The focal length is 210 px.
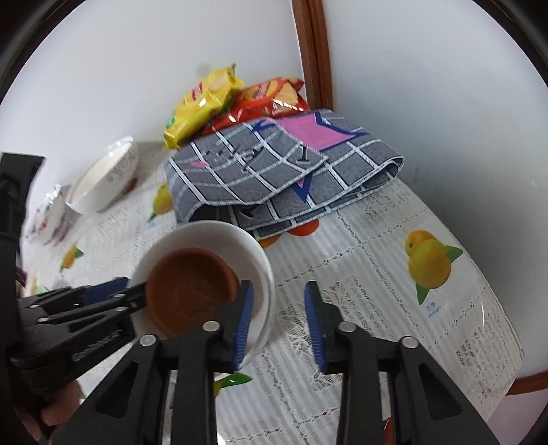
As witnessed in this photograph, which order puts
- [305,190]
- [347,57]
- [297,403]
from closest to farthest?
[297,403], [305,190], [347,57]

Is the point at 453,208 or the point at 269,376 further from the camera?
the point at 453,208

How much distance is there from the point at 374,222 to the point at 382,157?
70 millimetres

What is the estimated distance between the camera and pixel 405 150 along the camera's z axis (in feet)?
1.079

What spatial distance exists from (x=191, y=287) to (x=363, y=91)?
0.464m

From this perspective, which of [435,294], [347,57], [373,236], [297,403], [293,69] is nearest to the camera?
[297,403]

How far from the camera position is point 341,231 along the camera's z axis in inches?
8.09

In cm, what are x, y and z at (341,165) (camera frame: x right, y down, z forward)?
(6.9, -7.5, 21.8)

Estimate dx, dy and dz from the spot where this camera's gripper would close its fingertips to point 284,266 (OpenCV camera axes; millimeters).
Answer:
(4, -6, 64)

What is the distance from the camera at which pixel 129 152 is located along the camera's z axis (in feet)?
0.935

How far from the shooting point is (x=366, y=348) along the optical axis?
6.3cm

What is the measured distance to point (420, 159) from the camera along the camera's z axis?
0.303 meters

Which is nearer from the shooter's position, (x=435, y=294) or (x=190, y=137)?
(x=435, y=294)

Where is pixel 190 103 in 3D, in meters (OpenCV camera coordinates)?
(-0.161, -0.234, 0.305)

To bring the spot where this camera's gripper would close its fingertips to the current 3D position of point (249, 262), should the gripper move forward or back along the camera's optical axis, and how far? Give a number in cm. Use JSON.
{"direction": "forward", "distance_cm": 1.9}

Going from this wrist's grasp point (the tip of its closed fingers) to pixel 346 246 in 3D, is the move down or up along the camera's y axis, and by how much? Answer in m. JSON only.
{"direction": "up", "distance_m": 0.023}

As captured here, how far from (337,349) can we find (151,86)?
1.738 feet

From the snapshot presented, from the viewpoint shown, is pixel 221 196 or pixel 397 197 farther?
pixel 397 197

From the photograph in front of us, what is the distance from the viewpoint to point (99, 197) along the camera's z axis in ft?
0.854

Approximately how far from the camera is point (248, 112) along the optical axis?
0.313 m

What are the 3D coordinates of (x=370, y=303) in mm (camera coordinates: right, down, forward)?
(77, 60, 160)

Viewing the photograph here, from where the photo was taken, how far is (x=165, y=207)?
0.269m

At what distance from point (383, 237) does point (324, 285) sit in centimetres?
7.9

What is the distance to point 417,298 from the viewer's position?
0.501 feet

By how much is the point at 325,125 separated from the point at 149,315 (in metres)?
0.290

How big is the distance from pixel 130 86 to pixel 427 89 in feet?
1.853

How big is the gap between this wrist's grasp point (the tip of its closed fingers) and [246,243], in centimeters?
4.2
